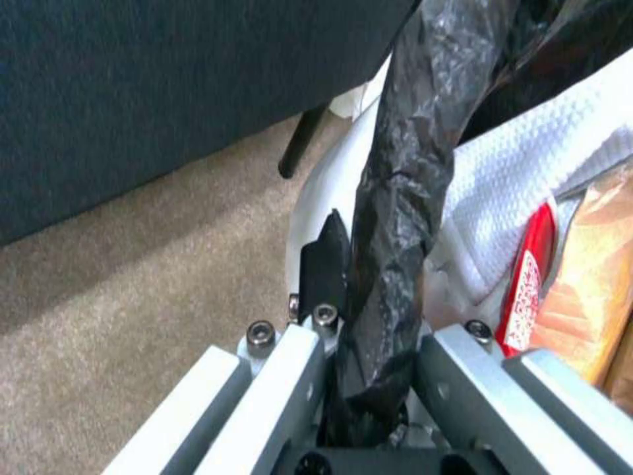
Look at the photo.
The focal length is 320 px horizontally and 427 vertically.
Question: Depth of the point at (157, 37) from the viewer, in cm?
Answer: I'd estimate 14.6 cm.

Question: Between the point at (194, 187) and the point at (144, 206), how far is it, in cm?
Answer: Close to 6.4 cm.

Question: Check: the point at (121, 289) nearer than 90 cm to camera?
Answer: yes

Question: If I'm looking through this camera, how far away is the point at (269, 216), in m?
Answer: Close to 0.473 m.

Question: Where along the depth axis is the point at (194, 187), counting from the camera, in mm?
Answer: Depth: 438 mm.

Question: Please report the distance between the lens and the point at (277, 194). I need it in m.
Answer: Depth: 0.487 m.

